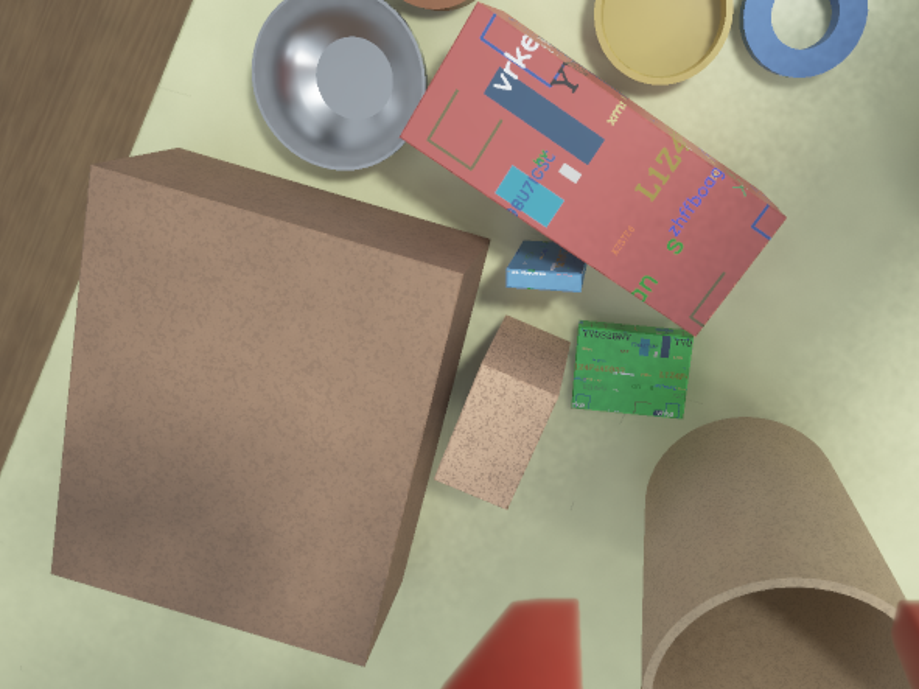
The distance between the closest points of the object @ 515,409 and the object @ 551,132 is 6 centimeters.
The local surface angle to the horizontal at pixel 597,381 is 0°.
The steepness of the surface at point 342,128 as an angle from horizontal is 28°.
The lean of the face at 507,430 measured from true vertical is 90°.
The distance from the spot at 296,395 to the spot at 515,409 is 11 centimeters.
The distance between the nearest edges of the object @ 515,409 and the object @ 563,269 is 3 centimeters.
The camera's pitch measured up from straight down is 20°.
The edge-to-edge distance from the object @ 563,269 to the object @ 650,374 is 3 centimeters.
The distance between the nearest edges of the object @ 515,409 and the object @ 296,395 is 1 centimeter.
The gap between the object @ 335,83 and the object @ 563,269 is 8 centimeters.
